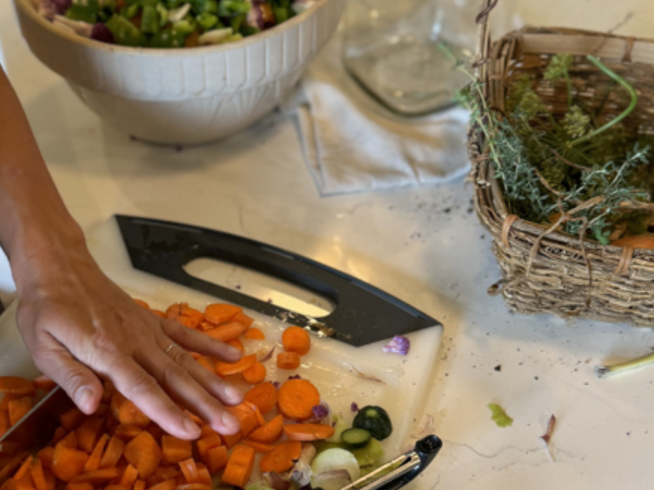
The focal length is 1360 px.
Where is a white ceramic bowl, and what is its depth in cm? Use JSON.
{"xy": [177, 74], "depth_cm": 101.2}
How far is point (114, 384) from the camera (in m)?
0.883
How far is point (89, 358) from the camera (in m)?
0.892
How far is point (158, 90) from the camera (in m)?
1.026
